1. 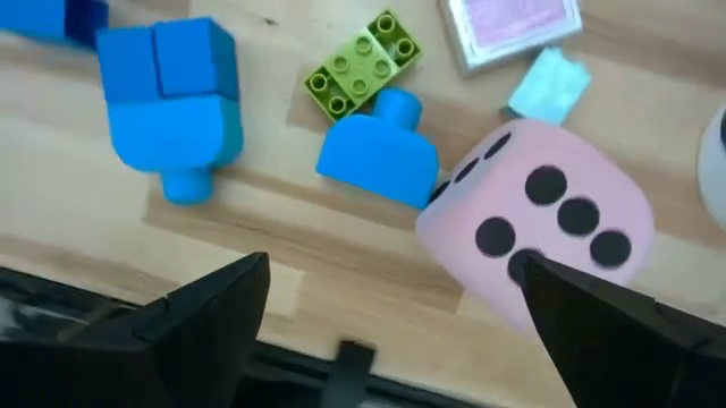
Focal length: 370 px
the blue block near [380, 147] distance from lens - 19.9 cm.
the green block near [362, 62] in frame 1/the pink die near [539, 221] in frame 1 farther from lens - The green block.
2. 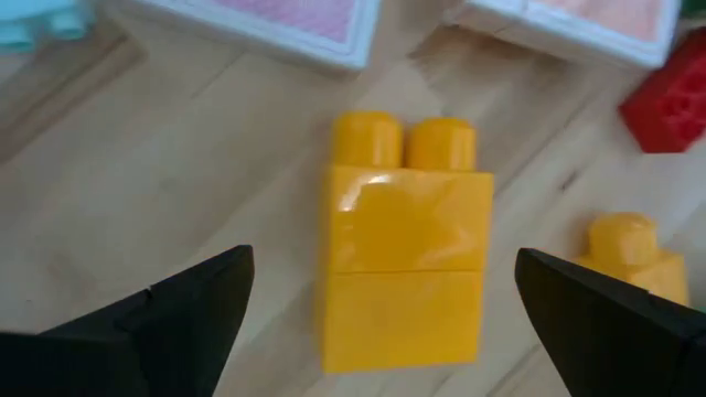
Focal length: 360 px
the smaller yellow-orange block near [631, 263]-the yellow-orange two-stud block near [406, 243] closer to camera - The yellow-orange two-stud block.
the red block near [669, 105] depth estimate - 16.7 cm.
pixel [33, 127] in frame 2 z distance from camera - 12.5 cm.
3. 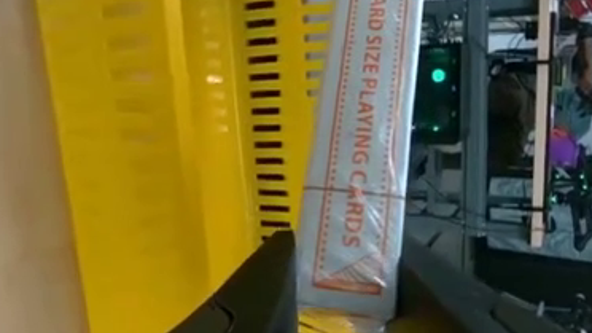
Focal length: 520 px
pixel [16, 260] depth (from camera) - 13.6 cm.
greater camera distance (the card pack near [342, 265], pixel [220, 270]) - Pixel [220, 270].
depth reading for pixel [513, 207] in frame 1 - 15.1 cm.
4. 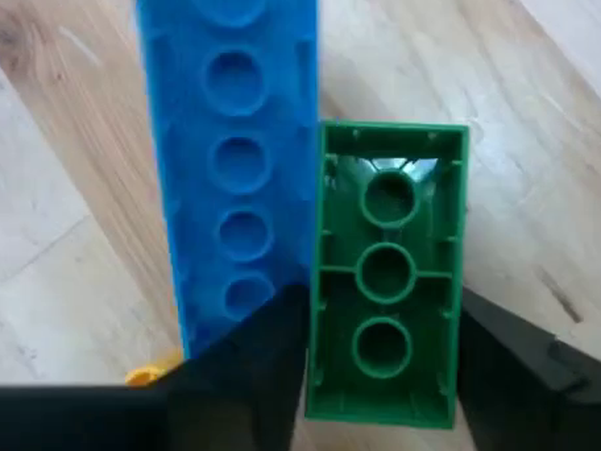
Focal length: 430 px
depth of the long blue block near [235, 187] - 8.8 cm.
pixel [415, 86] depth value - 10.3 cm.
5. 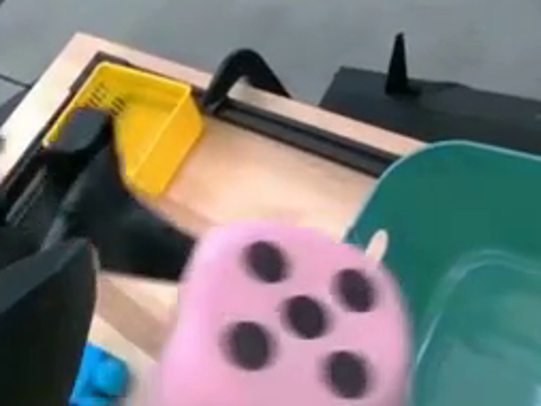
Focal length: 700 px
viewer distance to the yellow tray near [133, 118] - 77.2 cm.
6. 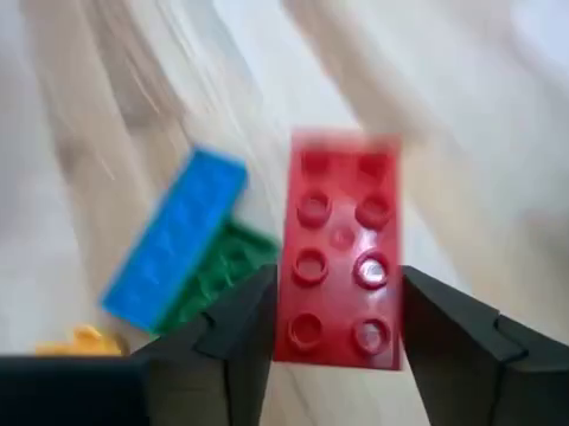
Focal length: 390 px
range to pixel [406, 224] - 20.5 cm.
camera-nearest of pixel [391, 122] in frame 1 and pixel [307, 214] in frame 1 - Pixel [391, 122] in frame 1.
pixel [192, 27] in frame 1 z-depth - 19.2 cm.
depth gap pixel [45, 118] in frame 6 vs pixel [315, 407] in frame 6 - 7.6 cm.
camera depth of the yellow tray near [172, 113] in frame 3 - 10.5 cm.
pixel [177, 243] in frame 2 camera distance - 14.1 cm.
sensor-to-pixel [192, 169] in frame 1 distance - 20.5 cm.
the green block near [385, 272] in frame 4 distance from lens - 8.8 cm.
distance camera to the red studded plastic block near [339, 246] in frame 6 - 10.3 cm.
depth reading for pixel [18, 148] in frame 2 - 12.5 cm.
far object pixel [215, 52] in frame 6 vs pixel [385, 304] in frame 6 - Pixel [215, 52] in frame 6.
